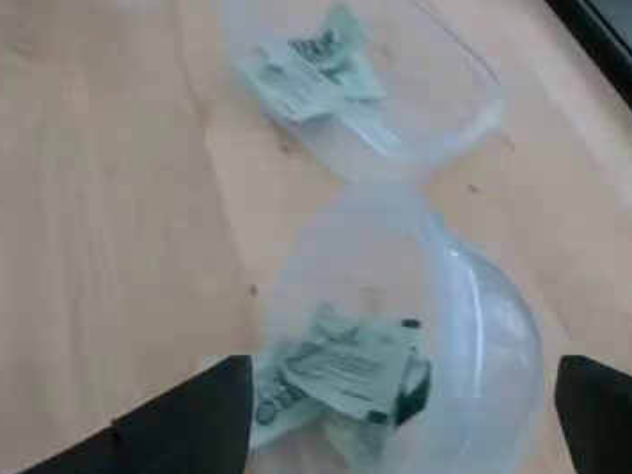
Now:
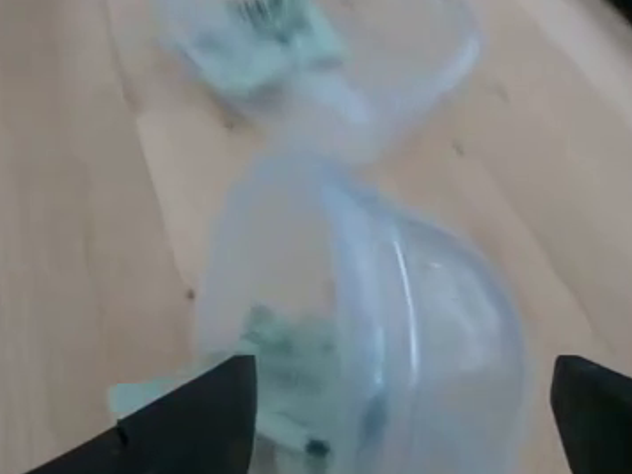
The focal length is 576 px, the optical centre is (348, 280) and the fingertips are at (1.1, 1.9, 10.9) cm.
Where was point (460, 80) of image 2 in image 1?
[482, 135]
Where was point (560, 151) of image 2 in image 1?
[555, 200]
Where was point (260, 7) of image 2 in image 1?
[315, 48]
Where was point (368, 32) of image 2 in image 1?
[405, 82]
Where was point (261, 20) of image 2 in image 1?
[316, 59]
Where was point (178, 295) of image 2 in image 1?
[242, 290]
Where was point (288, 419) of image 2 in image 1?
[349, 395]
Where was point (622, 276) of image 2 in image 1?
[599, 308]
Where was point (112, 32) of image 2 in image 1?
[185, 54]
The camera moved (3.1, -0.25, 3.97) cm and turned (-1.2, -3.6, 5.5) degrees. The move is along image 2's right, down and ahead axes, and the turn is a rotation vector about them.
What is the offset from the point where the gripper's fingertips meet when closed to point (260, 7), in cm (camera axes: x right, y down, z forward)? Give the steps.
Match in image 1: (315, 48)
Lens distortion: small
Without the rotation = (315, 48) rotated by (1.2, 3.6, -5.5) degrees = (328, 37)
Parallax in x = 328 - 260 = 68 px
Pixels from centre = 328 - 348 = -20 px
Depth = (focal length · move right - pixels from centre · move ahead) / parallax = (576 · 3.1 - (-20) · 3.97) / 68 = (1785.6 - (-79.4)) / 68 = 1865 / 68 = 27.4 cm
Right of the camera = (x - centre x) · depth / focal length = (260 - 348) · 27.4 / 576 = -4.2 cm
Down from the camera = (y - centre y) · depth / focal length = (7 - 280) · 27.4 / 576 = -13.0 cm
Offset = (right, down, depth) - fingertips = (-4.2, -13.0, 27.4) - (1.1, 1.9, 10.9) = (-5.3, -14.9, 16.5) cm
Is that point where the fingertips would close? no
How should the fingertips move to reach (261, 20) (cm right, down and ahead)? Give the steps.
Match in image 1: (316, 59)
Lens distortion: small
Without the rotation = (316, 59) rotated by (1.2, 3.6, -5.5) degrees = (330, 48)
Parallax in x = 330 - 261 = 69 px
Pixels from centre = 330 - 348 = -18 px
Depth = (focal length · move right - pixels from centre · move ahead) / parallax = (576 · 3.1 - (-18) · 3.97) / 69 = (1785.6 - (-71.46)) / 69 = 1857.06 / 69 = 26.9 cm
Right of the camera = (x - centre x) · depth / focal length = (261 - 348) · 26.9 / 576 = -4.1 cm
Down from the camera = (y - centre y) · depth / focal length = (20 - 280) · 26.9 / 576 = -12.1 cm
Offset = (right, down, depth) - fingertips = (-4.1, -12.1, 26.9) - (1.1, 1.9, 10.9) = (-5.2, -14.0, 16.0) cm
Is that point where the fingertips would close? no
